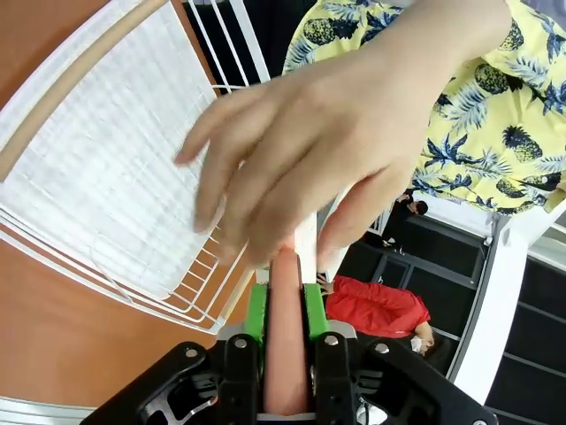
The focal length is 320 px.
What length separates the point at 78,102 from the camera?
29.4cm

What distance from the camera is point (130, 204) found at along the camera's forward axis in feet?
1.380

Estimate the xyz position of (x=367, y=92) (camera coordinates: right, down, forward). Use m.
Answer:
(0.046, -0.067, 0.161)

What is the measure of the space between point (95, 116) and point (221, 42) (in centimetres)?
23.9

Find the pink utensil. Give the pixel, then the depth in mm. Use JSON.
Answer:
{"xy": [284, 355], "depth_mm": 105}

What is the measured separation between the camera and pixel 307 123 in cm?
16.4

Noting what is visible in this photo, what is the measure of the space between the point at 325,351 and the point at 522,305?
526.0 cm

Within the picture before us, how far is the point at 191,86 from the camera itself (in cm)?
44.3

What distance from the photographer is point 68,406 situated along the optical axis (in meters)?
0.387

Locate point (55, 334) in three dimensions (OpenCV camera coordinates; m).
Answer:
(-0.318, 0.163, 0.348)

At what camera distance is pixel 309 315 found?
0.397 feet

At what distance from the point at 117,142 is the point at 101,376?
39.6cm

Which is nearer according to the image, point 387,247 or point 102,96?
point 102,96

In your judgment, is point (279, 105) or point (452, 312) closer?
point (279, 105)

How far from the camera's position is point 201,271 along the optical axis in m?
0.637

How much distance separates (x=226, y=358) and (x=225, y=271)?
645 millimetres

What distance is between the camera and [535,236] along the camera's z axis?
3904 mm

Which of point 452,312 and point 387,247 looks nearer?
point 452,312
